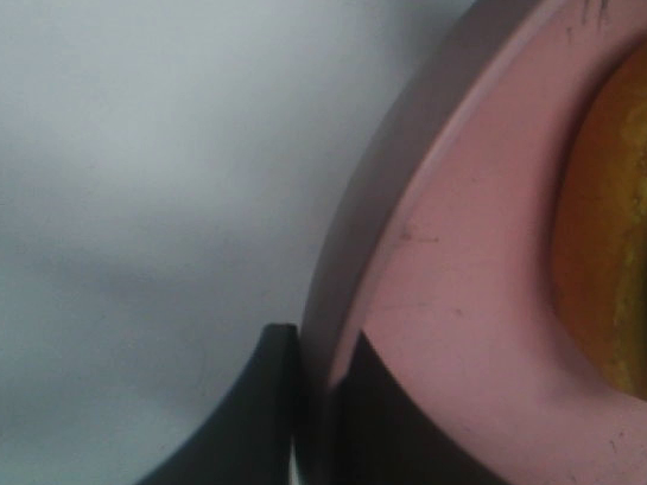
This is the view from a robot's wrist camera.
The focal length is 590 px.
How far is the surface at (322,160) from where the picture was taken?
~23.1 centimetres
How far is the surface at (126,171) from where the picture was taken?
~19.6 centimetres
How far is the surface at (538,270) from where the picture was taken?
~14.6 centimetres
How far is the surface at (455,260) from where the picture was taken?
~12.9 centimetres
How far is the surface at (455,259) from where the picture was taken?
~12.9 centimetres
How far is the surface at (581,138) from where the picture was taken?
~13.3 centimetres
